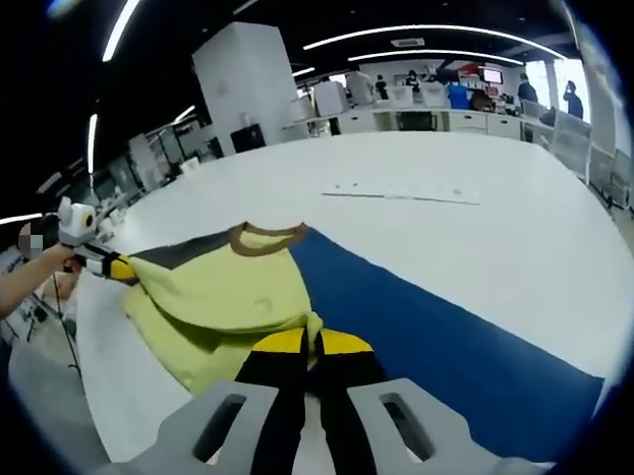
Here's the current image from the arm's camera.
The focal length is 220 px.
Measured from the camera, the farther of the garment at [221, 291] and the thin white strip at [398, 194] is the thin white strip.
Between the spot at [472, 319] and the spot at [467, 180], the more distant from the lens is the spot at [467, 180].
By my estimate, the spot at [319, 116] is 224.6 cm from the camera.
The estimated depth of the spot at [137, 161] from the camera is 381.6 cm.
The scene depth at the spot at [413, 256] is 22.7 cm.
The spot at [381, 76] appears at a camera distance of 497.5 cm.
The range from the camera to the spot at [419, 244] is 24.0 cm.
